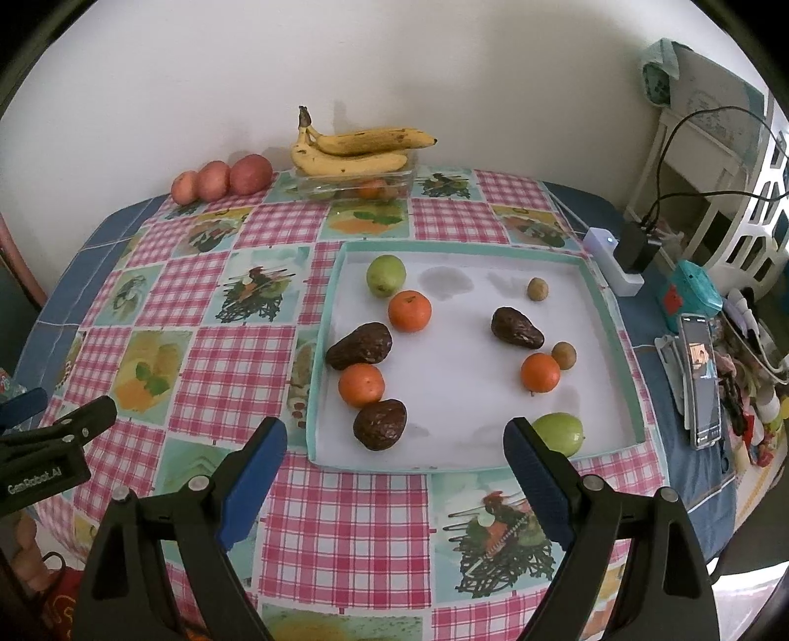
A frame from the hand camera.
Prompt: Could you estimate how far the green fruit at (387, 270) is from the camera? Answer in centimetres.
Response: 28.0

Prompt: Could you tell me how long the dark avocado at (368, 343) is in the real world? Answer in centimetres.
Response: 5.5

Prompt: Hey, how wide's the dark avocado at (368, 343)? Answer in centimetres.
Response: 2.8

Prompt: how far away is the dark avocado at (368, 343) from the camera in this shot
Answer in centimetres.
Response: 24.0

Prompt: What is the distance between the camera and the small brown fruit at (562, 352)? Answer in centimetres.
Response: 24.7

